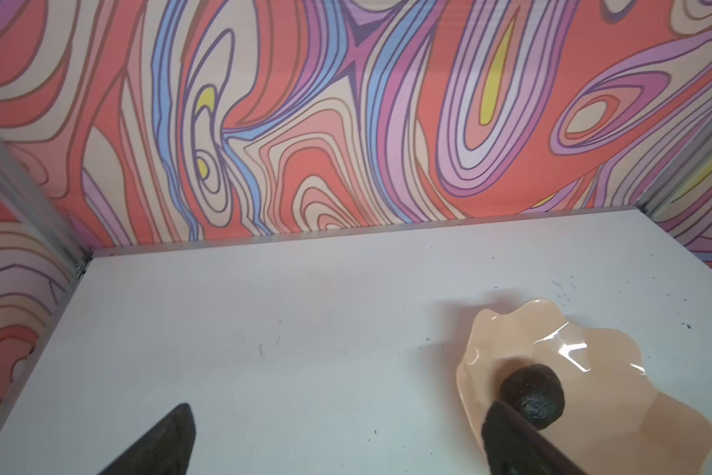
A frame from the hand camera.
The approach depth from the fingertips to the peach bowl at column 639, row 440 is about 14cm.
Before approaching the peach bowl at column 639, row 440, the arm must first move 34cm right and 23cm down.
